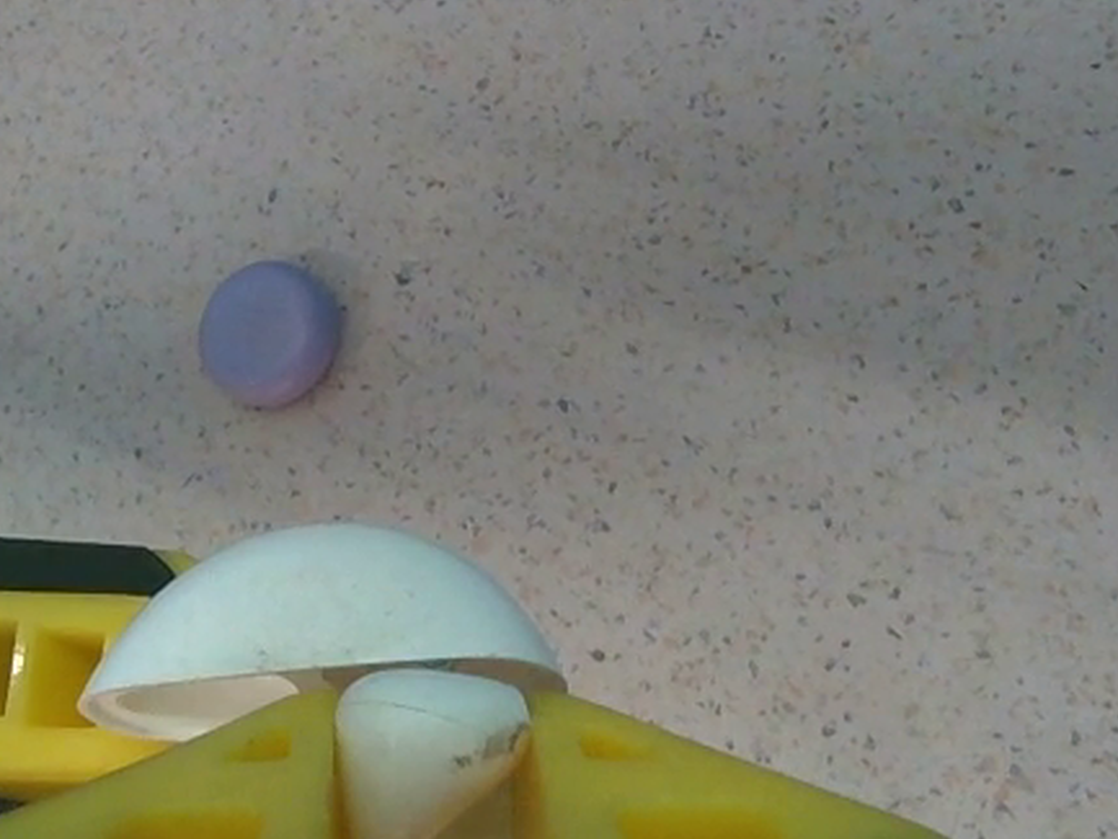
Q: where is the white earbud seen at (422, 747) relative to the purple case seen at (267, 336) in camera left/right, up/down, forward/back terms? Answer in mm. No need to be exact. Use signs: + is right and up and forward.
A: (50, -42, -253)
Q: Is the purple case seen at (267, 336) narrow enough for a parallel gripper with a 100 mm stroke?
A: Yes.
